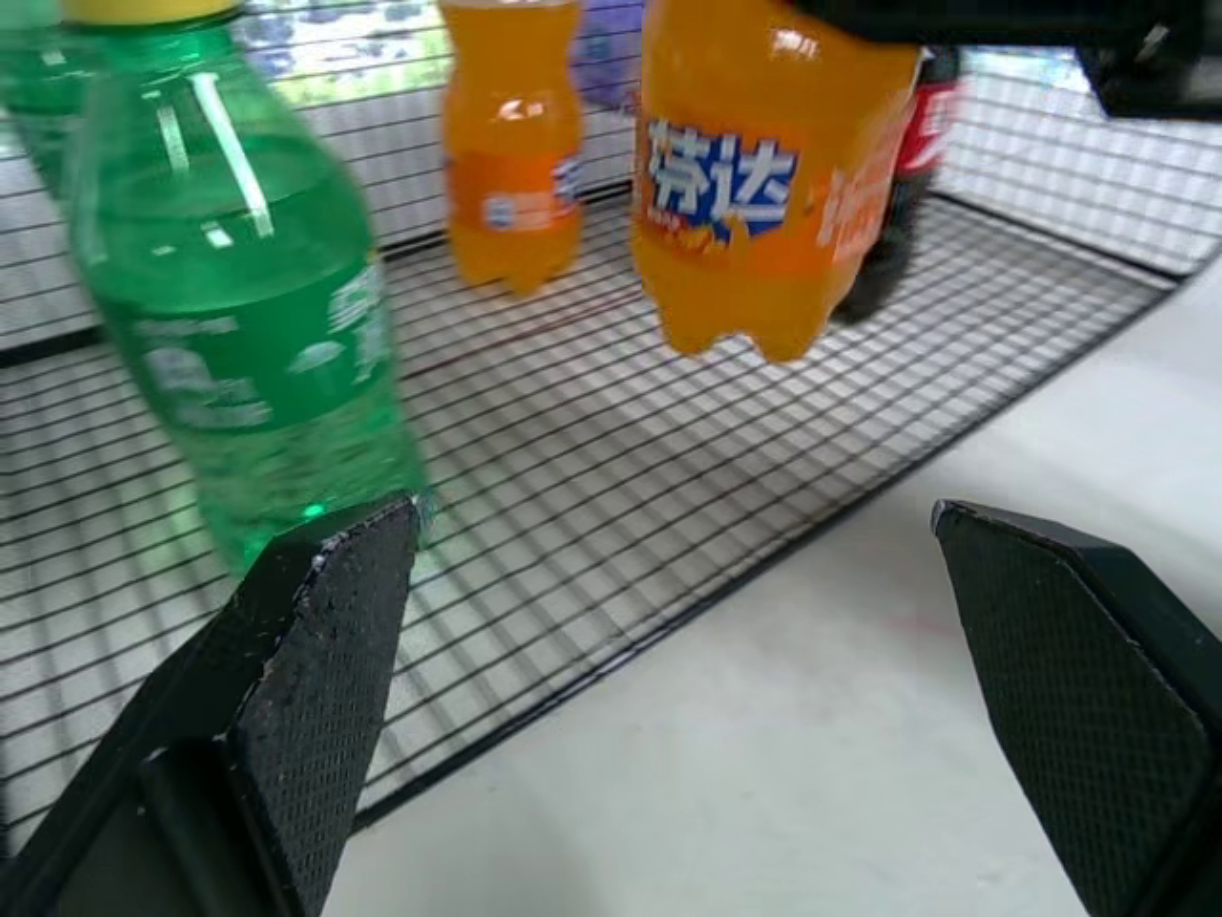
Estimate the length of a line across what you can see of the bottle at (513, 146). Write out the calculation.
Actual span ≈ 5.6 cm
Edge pixels: (445, 148), (579, 146)
Span in pixels = √((579 - 445)² + (148 - 146)²) = 134 px
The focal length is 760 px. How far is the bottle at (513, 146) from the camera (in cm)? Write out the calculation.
Distance = focal length · actual span / span in pixels = 760 · 5.6 / 134 = 31.8 cm
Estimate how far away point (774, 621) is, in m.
0.21
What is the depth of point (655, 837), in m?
0.17
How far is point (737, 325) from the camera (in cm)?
19.1
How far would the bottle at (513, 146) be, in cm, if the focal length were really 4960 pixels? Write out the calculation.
Distance = focal length · actual span / span in pixels = 4960 · 5.6 / 134 = 207.3 cm
